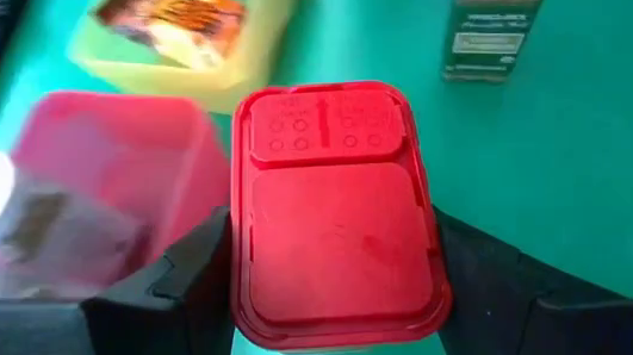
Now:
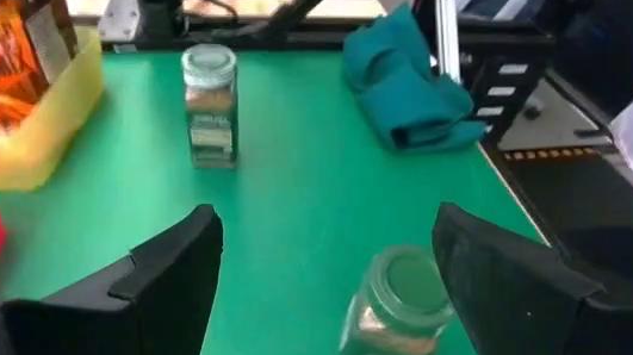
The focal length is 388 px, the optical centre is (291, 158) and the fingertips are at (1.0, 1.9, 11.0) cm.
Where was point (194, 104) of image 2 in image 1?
out of view
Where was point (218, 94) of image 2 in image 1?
out of view
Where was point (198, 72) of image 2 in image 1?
out of view
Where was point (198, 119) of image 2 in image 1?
[474, 19]
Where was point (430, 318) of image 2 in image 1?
out of view
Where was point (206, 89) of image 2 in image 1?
out of view
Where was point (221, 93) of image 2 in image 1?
out of view
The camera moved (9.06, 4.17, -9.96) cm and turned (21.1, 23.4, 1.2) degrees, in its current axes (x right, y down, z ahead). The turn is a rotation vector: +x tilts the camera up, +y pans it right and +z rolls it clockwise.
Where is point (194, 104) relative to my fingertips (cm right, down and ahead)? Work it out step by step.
Match in image 1: out of view, so can't triangulate
Depth by eye ≈ 33.8 cm
Right of the camera = (x - centre x) * depth / focal length = (194 - 291) * 33.8 / 388 = -8.4 cm
Down from the camera = (y - centre y) * depth / focal length = (104 - 158) * 33.8 / 388 = -4.7 cm
From the fingertips = (right, down, depth) - fingertips = (-8.4, -4.7, 33.8) - (1.0, 1.9, 11.0) = (-9.4, -6.6, 22.8) cm
Between the fingers? no
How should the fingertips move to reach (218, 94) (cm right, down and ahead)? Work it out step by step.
Match in image 1: out of view, so can't triangulate
Depth by eye ≈ 33.5 cm
Right of the camera = (x - centre x) * depth / focal length = (218 - 291) * 33.5 / 388 = -6.3 cm
Down from the camera = (y - centre y) * depth / focal length = (94 - 158) * 33.5 / 388 = -5.5 cm
From the fingertips = (right, down, depth) - fingertips = (-6.3, -5.5, 33.5) - (1.0, 1.9, 11.0) = (-7.3, -7.4, 22.5) cm
Between the fingers? no
